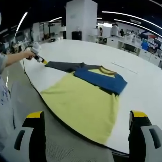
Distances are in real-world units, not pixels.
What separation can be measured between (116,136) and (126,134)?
0.044 meters

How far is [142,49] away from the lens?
58.13 inches

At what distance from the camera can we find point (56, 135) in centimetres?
20.3

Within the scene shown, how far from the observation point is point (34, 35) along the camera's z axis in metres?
4.330

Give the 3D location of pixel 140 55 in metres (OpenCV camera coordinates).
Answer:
(1.793, -0.804, 1.622)

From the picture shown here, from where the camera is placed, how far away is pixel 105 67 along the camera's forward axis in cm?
54.0

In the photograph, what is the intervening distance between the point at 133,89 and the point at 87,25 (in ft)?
10.262

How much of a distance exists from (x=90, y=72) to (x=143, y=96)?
1.210 ft

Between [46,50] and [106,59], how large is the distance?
82.5 cm

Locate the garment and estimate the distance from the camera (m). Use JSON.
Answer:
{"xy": [84, 97], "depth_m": 0.333}

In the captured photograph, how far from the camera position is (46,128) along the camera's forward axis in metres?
0.219

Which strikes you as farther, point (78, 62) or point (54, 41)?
point (54, 41)

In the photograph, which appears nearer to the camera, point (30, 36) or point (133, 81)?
point (133, 81)

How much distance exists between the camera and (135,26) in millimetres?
3583

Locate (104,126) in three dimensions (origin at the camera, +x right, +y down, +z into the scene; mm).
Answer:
(83, 169, 223)

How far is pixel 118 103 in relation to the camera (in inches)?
11.57

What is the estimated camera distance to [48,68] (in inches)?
21.37

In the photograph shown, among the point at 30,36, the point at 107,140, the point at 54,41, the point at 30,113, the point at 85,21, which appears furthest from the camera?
the point at 30,36
